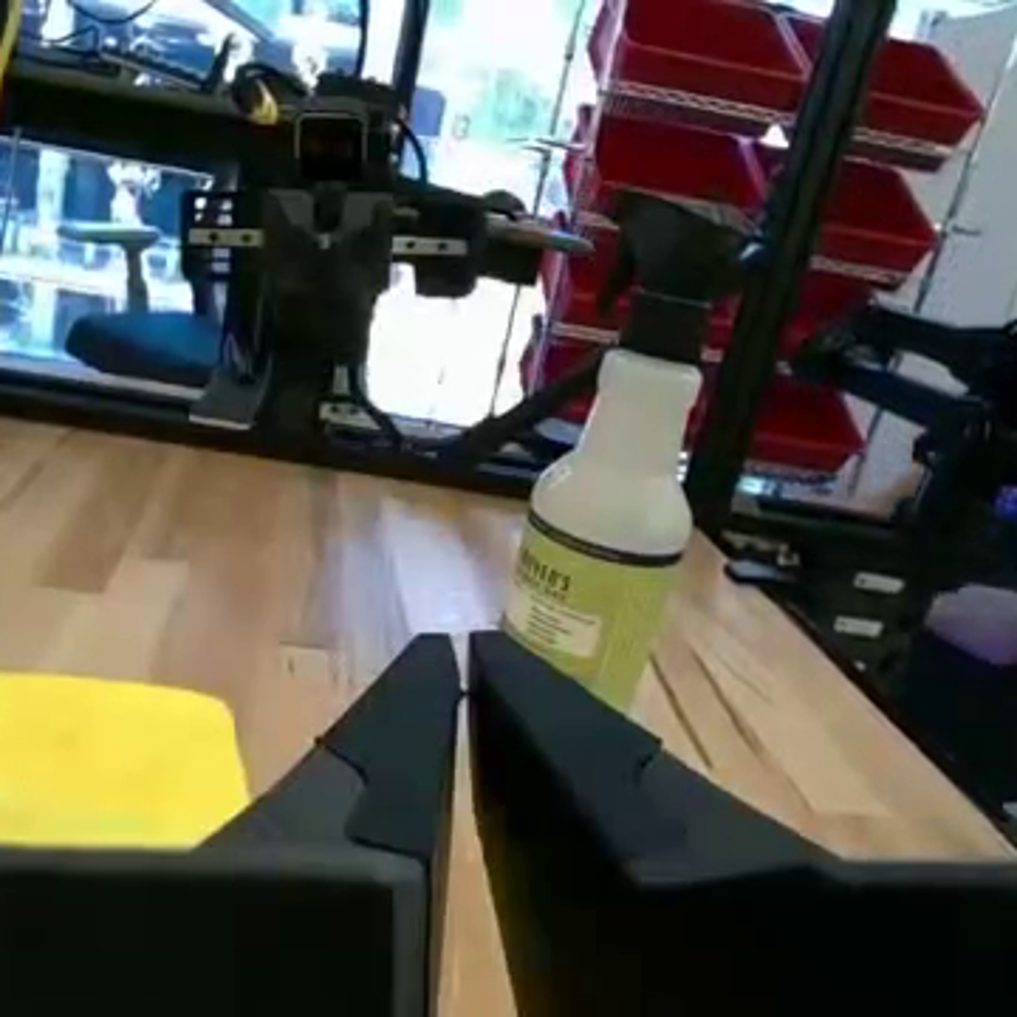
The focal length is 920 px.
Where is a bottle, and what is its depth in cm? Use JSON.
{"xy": [605, 538], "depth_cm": 38.0}
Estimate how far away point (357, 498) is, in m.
0.75
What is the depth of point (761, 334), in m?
0.79
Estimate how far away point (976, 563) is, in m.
0.86
